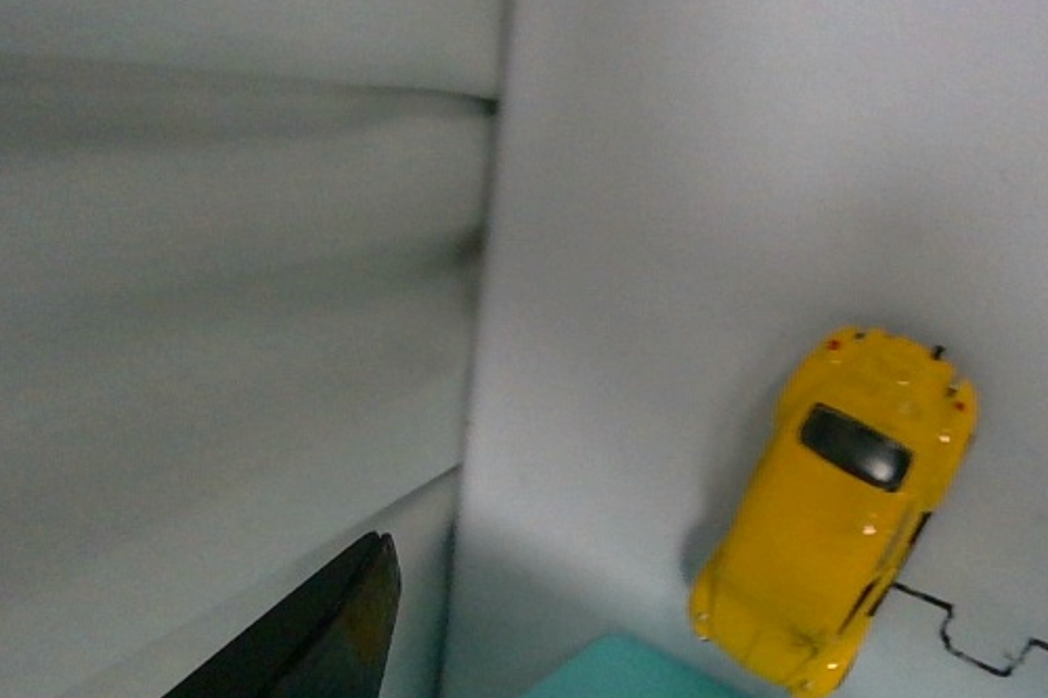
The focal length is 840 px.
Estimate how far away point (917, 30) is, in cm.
19.8
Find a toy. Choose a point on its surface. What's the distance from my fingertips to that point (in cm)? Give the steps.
Where the fingertips would meet: pixel (720, 538), depth ~ 10.2 cm
Toy: pixel (837, 504), depth ~ 19.1 cm
Ahead = object depth - fingertip depth = 19.1 - 10.2 = 8.9 cm
Right of the fingertips ~ 3.5 cm
Down from the fingertips ~ 1.1 cm
Straight-line distance = sqrt(ahead**2 + right**2 + down**2) = sqrt(8.9**2 + 3.5**2 + 1.1**2) = 9.6 cm
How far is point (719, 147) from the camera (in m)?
0.22
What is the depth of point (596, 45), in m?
0.23
